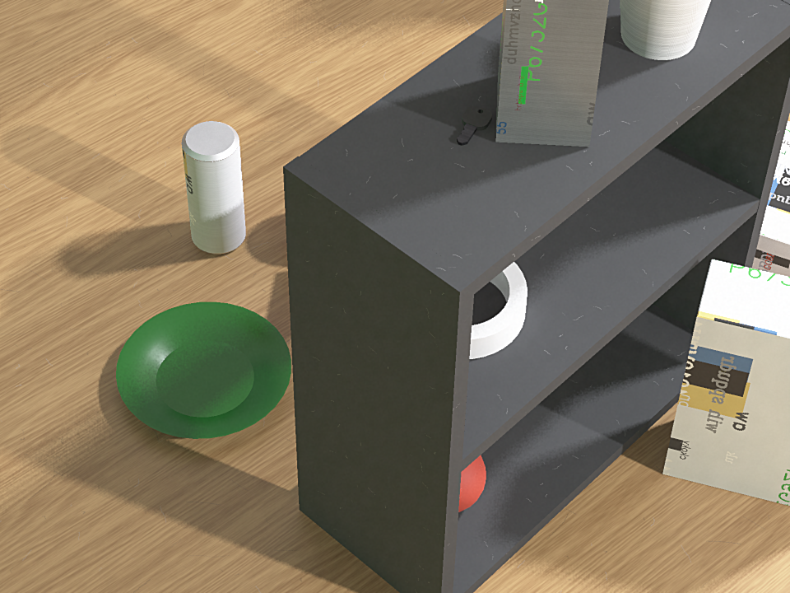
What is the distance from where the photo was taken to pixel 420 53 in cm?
194.1

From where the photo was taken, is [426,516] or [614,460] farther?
[614,460]

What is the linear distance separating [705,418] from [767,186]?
0.201 meters

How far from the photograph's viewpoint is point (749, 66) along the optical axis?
4.354 feet

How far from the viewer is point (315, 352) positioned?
1362mm

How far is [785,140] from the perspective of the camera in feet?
5.694

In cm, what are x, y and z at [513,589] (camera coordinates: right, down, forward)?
(9.9, 24.5, 150.4)

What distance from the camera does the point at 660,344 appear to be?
5.448ft

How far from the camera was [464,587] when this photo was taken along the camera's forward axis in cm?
148.8

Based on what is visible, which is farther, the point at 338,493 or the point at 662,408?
the point at 662,408

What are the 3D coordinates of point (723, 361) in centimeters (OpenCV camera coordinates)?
(26.5, 5.2, 144.9)

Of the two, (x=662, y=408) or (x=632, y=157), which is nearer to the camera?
(x=632, y=157)

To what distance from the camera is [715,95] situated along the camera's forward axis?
130.9 cm

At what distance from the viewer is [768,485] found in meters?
1.550

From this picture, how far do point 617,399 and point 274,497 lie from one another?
32.1 centimetres

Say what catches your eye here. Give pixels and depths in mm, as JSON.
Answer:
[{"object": "plate", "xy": [203, 370], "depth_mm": 1647}]

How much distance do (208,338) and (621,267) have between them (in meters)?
0.423

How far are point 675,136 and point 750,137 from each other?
8.3 cm
